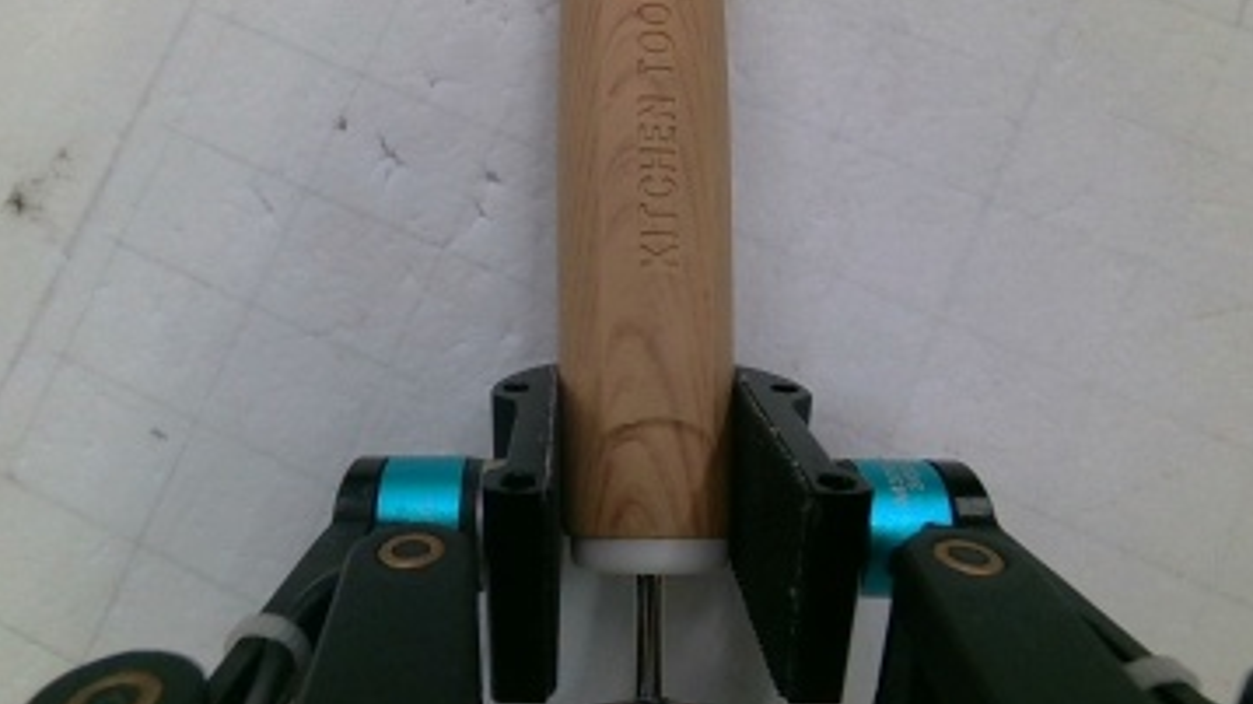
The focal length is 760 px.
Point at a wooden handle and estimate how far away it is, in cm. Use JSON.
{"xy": [645, 103], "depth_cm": 8.6}
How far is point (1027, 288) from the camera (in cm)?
11.1
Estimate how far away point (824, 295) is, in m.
0.113
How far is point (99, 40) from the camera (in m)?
0.121
